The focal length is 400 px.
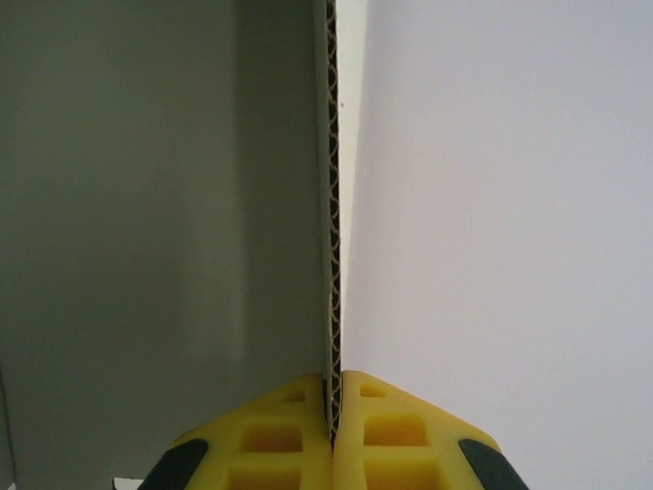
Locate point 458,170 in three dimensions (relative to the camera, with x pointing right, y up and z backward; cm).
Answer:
(13.6, 7.7, -41.6)

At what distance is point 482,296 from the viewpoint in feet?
1.352

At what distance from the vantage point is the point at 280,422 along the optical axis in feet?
0.233

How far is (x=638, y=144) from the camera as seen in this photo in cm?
34.5

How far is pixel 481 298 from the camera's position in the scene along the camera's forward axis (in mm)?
413

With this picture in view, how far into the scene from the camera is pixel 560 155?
37.6 cm

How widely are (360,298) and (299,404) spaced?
1.244 feet

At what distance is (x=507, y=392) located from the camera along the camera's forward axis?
402mm

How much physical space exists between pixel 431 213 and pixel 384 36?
19.8 centimetres

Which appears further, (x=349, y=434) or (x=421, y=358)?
(x=421, y=358)

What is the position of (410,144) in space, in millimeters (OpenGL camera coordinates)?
(89, 108, -431)

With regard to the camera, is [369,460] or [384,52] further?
[384,52]

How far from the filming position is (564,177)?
0.376 m

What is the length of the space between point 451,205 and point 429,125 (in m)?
0.089

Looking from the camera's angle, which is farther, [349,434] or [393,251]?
[393,251]

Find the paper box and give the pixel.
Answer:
(154, 204)

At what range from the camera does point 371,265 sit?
449 millimetres

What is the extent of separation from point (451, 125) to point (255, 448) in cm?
40.7
